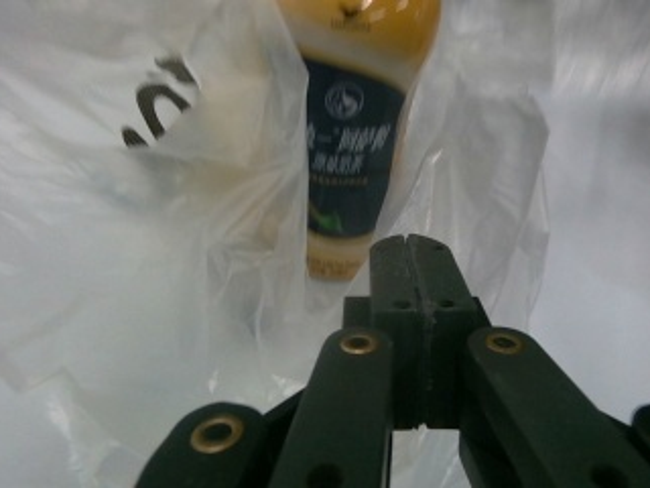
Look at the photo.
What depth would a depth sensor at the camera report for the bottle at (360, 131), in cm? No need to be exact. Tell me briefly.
Looks like 15 cm.
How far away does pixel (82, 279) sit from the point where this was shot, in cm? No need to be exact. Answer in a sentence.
I'd say 22 cm.
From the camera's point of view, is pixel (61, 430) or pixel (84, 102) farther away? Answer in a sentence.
Pixel (84, 102) is deeper.
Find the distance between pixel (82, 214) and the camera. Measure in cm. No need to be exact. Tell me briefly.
24 cm or so.
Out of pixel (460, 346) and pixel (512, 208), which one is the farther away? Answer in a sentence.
Pixel (512, 208) is deeper.
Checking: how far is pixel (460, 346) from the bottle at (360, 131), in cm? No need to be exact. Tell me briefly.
10 cm
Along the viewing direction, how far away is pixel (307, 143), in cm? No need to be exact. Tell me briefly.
17 cm or so.
